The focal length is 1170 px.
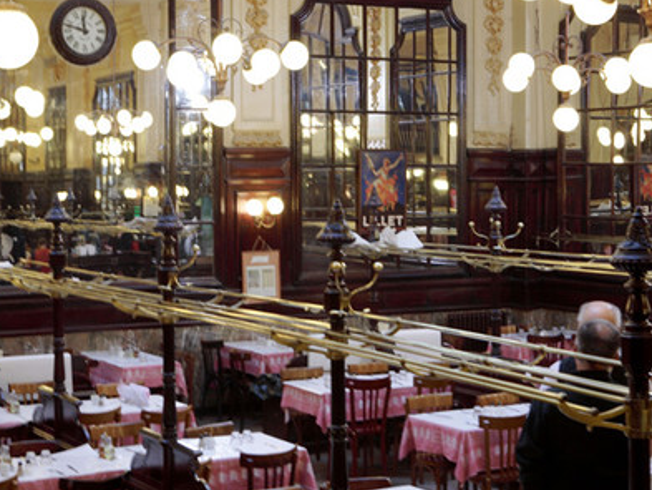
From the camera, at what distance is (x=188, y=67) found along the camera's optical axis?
29.3ft

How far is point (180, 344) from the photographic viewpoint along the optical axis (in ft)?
41.8

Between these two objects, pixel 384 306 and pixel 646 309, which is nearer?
pixel 646 309

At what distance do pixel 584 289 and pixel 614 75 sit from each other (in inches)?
202

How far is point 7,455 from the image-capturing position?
23.2 feet

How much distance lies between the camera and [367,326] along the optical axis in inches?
524

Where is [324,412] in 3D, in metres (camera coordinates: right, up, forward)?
(-0.01, -1.38, 9.60)

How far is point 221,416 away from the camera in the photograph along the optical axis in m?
12.4

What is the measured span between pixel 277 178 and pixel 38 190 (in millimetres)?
2664

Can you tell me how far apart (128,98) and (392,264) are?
3.62m

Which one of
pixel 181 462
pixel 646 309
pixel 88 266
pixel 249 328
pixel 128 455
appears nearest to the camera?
pixel 646 309

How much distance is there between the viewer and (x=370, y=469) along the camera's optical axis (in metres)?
10.2

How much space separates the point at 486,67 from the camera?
14.3 meters

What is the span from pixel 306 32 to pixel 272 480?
22.8 feet

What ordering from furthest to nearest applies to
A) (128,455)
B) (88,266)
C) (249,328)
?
1. (88,266)
2. (128,455)
3. (249,328)

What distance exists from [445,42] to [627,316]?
11.0m

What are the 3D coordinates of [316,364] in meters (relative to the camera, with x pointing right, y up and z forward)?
(-0.10, -1.22, 11.91)

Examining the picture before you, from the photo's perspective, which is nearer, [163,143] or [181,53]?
[181,53]

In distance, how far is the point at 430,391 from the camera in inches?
396

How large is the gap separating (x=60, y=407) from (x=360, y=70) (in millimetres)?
6796

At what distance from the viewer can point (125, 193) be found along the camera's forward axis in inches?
520

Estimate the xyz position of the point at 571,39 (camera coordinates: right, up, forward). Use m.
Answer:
(2.91, 2.44, 13.88)

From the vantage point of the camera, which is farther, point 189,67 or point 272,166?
point 272,166
